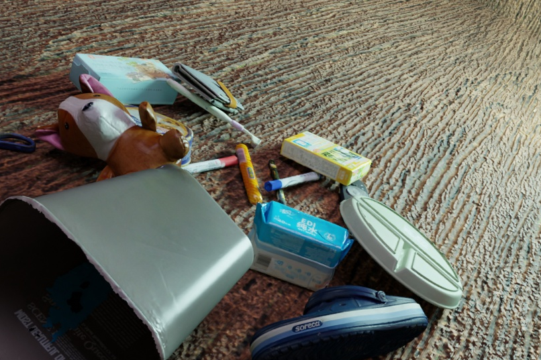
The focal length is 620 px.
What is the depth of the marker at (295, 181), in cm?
101.9
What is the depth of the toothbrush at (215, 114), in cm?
106.6
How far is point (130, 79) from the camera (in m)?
1.017
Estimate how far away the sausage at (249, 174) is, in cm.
100.0
